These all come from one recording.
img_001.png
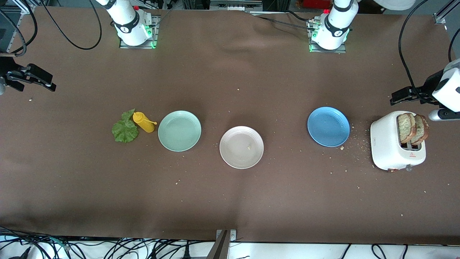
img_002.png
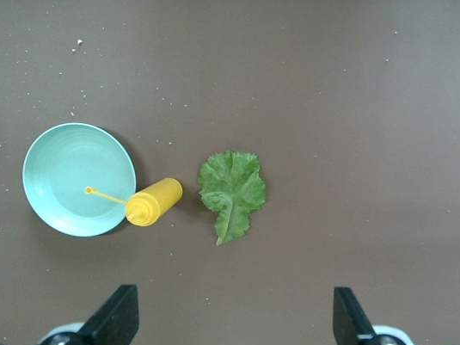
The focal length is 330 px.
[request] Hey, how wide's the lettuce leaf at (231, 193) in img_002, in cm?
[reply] 11.1 cm
